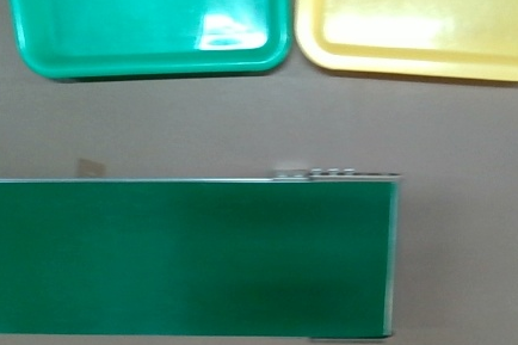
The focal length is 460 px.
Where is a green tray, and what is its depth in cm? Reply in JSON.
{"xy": [148, 8], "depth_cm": 43.4}
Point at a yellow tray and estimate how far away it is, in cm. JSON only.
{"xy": [457, 8], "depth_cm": 42.9}
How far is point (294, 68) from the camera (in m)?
0.45
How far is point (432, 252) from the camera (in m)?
0.49
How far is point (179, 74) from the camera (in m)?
0.45
